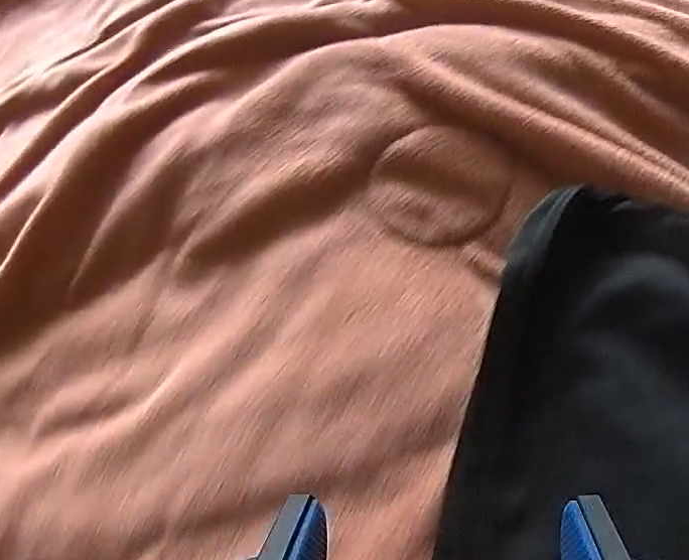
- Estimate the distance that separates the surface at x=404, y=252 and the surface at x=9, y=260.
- about 0.167 meters
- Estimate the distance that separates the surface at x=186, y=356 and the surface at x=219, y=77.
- about 0.137 meters
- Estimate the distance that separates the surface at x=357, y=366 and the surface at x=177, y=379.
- about 0.065 meters
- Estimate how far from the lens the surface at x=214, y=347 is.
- about 0.217 meters
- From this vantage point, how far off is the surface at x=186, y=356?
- about 0.218 meters
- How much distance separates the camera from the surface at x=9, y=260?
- about 0.239 meters
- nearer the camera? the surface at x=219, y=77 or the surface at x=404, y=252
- the surface at x=404, y=252
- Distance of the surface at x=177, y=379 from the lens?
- about 0.214 meters
